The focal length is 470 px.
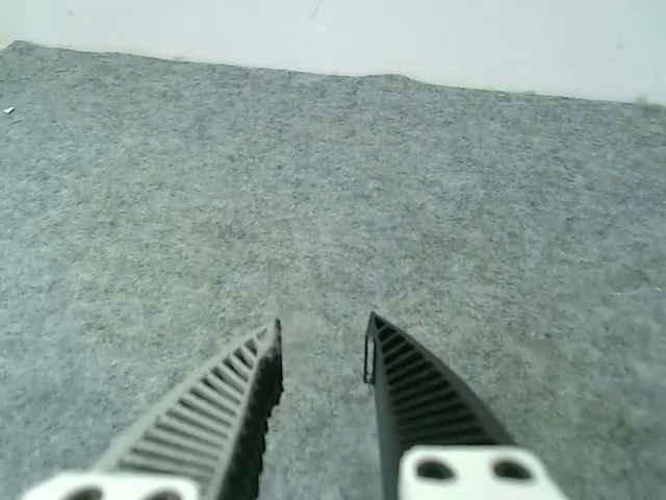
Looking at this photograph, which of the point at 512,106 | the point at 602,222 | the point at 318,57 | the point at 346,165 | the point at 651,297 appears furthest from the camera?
the point at 318,57

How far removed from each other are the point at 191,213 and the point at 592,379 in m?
0.236

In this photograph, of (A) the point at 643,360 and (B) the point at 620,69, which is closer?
(A) the point at 643,360

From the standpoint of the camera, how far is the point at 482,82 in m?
0.372

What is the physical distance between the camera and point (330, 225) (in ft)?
0.931

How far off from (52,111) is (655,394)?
1.416 ft

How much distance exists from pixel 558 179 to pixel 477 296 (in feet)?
0.371

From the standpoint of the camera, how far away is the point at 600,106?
354mm

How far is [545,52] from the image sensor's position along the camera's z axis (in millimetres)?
344

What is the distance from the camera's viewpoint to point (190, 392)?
0.098 metres

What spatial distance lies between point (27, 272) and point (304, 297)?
0.520 feet

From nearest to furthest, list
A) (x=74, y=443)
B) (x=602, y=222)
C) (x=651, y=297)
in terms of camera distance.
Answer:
1. (x=74, y=443)
2. (x=651, y=297)
3. (x=602, y=222)

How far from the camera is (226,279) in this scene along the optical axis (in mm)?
260

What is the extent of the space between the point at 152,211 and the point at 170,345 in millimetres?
99

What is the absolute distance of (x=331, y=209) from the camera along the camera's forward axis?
0.959 ft

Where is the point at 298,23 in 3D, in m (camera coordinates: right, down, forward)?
(-0.026, -0.180, 0.373)

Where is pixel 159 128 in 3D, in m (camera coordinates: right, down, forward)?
(-0.127, -0.091, 0.351)

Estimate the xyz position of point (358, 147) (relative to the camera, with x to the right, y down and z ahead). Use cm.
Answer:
(1.9, -7.3, 33.1)

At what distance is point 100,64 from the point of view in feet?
1.353

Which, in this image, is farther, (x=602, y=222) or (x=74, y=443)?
(x=602, y=222)

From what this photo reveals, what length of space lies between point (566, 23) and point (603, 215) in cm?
14.3

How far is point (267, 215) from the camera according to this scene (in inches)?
11.44

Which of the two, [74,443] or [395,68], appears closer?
[74,443]
